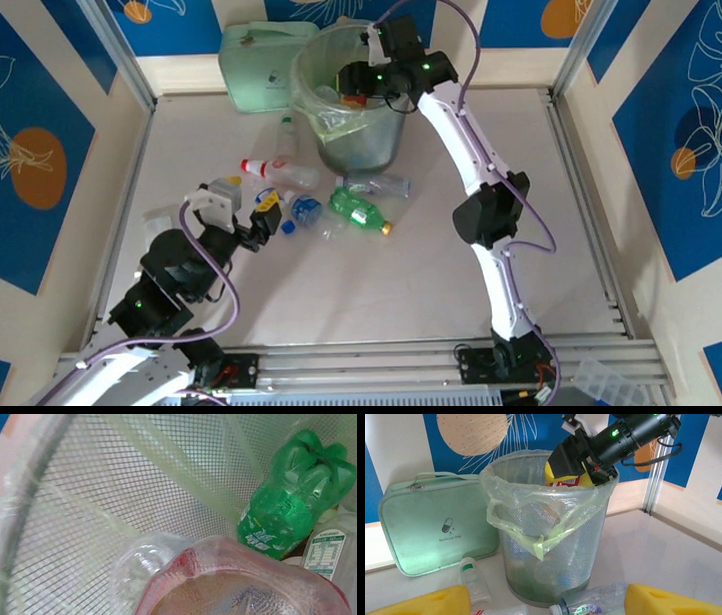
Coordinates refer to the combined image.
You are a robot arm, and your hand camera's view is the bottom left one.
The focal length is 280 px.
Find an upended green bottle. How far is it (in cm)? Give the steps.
Position in the image: (294, 497)
Opposite edges: (269, 472), (318, 518)
Size in pixels = sqrt((318 - 269)**2 + (518 - 472)**2) = 67 px
Actual size ~ 5.1 cm
Depth = focal length * actual size / size in pixels = 280 * 5.1 / 67 = 21.3 cm
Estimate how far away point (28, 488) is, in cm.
14.0
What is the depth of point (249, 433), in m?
0.206
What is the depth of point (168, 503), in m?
0.205
